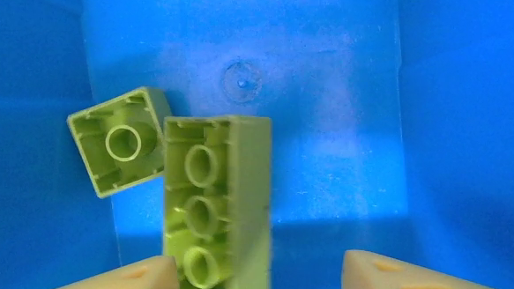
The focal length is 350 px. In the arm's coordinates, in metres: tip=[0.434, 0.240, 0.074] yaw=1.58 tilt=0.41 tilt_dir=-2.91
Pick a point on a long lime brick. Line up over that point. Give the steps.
Long lime brick: pixel (220, 218)
Spot straight below the gripper: (264, 247)
Offset right in the image ≈ -0.013 m
Offset up in the image ≈ 0.011 m
Image right, in the arm's axes = (cos(yaw), sin(yaw)) = (cos(1.58), sin(1.58)) = (-0.009, 1.000)
Image up, in the arm's axes = (-sin(yaw), cos(yaw)) = (-1.000, -0.009)
Move = offset right * image right + offset up * image up = -0.013 * (-0.009, 1.000) + 0.011 * (-1.000, -0.009) = (-0.011, -0.013) m
Target = tip + move = (0.434, 0.240) + (-0.011, -0.013) = (0.423, 0.227) m
Distance to move = sqrt((-0.011)^2 + (-0.013)^2) = 0.017 m
Lined up already (within 0.02 m)? 0.017 < 0.02, so yes
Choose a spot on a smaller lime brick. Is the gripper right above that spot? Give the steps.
Smaller lime brick: pixel (118, 151)
Spot straight below the gripper: (264, 247)
Offset right in the image ≈ -0.052 m
Offset up in the image ≈ 0.030 m
Image right, in the arm's axes = (cos(yaw), sin(yaw)) = (cos(1.58), sin(1.58)) = (-0.009, 1.000)
Image up, in the arm's axes = (-sin(yaw), cos(yaw)) = (-1.000, -0.009)
Move = offset right * image right + offset up * image up = -0.052 * (-0.009, 1.000) + 0.030 * (-1.000, -0.009) = (-0.030, -0.052) m
Target = tip + move = (0.434, 0.240) + (-0.030, -0.052) = (0.404, 0.188) m
Distance to move = sqrt((-0.030)^2 + (-0.052)^2) = 0.060 m
Lined up (within 0.02 m)? 0.060 >= 0.02, so no
